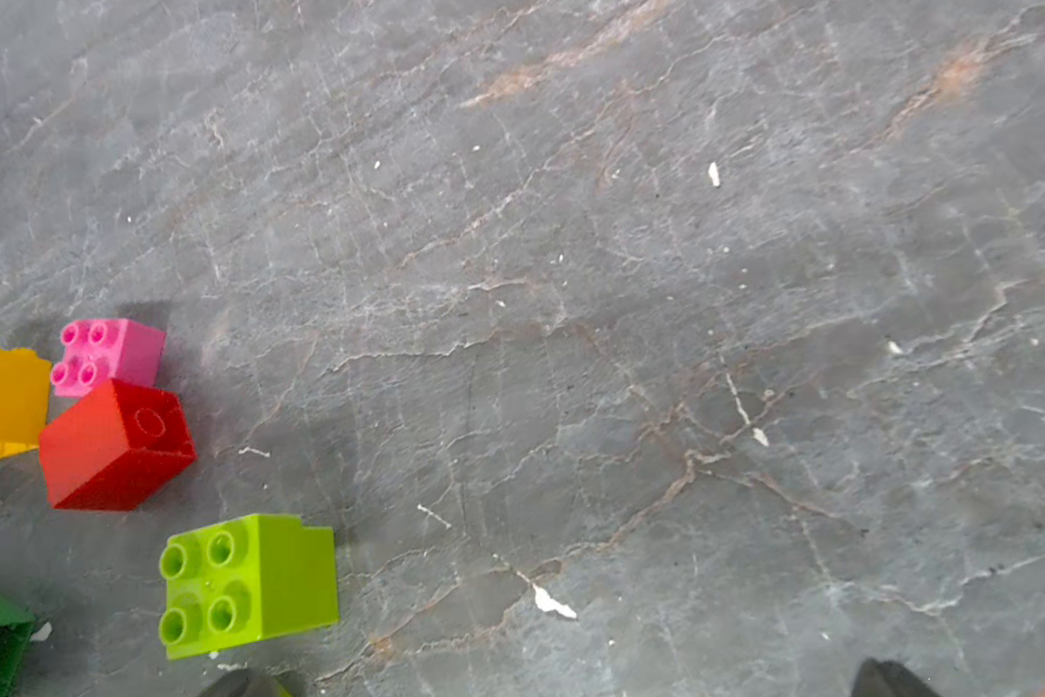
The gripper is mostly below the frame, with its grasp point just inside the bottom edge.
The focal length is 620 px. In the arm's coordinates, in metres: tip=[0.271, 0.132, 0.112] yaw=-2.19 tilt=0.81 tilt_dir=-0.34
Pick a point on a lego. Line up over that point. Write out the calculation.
Lego: pixel (249, 570)
Going straight down, the gripper lands at: (664, 624)
Error right in the picture ~ -0.108 m
Error up in the picture ~ 0.015 m
Picture right, in the arm's axes = (cos(yaw), sin(yaw)) = (cos(-2.19), sin(-2.19)) = (-0.580, -0.814)
Picture up, in the arm's axes = (-sin(yaw), cos(yaw)) = (0.814, -0.580)
Move = error right * picture right + error up * picture up = -0.108 * (-0.580, -0.814) + 0.015 * (0.814, -0.580) = (0.075, 0.079) m
New position = tip + move = (0.271, 0.132) + (0.075, 0.079) = (0.346, 0.211) m
Distance to move = sqrt(0.075**2 + 0.079**2) = 0.109 m
Lined up before the move (within 0.02 m)? 0.109 >= 0.02, so no
